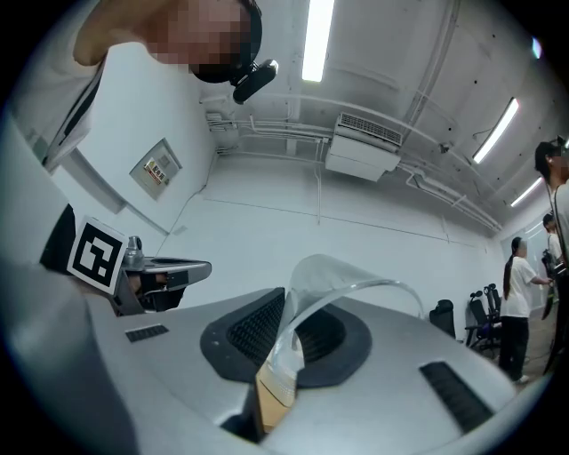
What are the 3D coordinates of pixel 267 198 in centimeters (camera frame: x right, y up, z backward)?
(-26.5, 36.6, -182.6)

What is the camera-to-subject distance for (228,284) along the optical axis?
1.25 m

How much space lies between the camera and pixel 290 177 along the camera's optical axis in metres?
2.04

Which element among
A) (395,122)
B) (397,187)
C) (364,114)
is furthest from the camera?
(397,187)

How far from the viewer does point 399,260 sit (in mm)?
1426

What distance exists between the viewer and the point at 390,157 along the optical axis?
1.43 meters

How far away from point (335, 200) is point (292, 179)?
71.7 cm

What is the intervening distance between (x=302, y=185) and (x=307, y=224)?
2.210 ft

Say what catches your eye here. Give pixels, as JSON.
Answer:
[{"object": "clear plastic cup", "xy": [342, 276]}]

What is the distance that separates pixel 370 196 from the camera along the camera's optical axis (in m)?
1.93

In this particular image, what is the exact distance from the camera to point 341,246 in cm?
151.5

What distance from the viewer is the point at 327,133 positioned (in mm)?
1667

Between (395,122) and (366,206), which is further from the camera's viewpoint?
(366,206)

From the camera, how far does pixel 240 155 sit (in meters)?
2.29

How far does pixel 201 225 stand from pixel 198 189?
0.68 meters

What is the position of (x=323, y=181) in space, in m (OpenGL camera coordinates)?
(0.583, 0.685, -2.026)

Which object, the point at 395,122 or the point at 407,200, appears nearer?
the point at 395,122

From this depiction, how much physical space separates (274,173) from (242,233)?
1.11 meters
